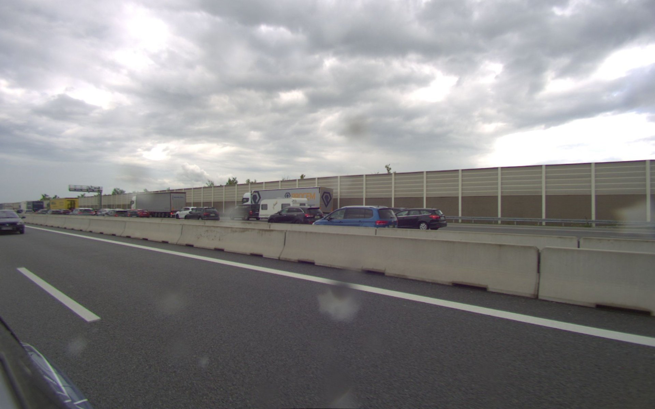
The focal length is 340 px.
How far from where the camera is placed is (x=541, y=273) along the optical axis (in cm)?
533

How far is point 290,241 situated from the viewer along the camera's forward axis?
30.2 feet

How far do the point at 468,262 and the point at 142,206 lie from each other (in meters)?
64.1

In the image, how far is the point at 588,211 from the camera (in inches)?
1281

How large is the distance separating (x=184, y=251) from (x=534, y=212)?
35.2 meters

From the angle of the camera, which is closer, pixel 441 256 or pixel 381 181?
pixel 441 256

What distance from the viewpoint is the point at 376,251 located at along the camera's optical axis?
7.38 meters

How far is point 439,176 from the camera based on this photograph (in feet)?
132

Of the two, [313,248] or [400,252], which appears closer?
[400,252]

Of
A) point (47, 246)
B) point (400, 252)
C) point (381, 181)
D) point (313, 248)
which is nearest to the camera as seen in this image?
point (400, 252)

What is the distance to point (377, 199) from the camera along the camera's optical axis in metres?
44.1

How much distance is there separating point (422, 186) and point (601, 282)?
123ft

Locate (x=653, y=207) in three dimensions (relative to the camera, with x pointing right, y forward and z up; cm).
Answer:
(2934, 3020, -38)

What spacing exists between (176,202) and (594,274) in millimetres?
55350

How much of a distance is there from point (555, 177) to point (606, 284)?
35.4 m

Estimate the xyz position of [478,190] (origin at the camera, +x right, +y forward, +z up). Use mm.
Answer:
(17361, 37905, 1354)

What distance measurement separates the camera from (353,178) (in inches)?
1821

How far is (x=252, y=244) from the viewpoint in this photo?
1026 centimetres

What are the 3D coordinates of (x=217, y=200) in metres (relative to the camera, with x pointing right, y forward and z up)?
(-20.69, 67.08, 0.55)

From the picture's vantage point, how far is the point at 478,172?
3797 centimetres

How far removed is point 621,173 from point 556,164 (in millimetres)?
5117

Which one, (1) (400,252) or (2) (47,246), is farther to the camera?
(2) (47,246)

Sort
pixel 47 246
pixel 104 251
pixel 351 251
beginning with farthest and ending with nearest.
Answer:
pixel 47 246, pixel 104 251, pixel 351 251
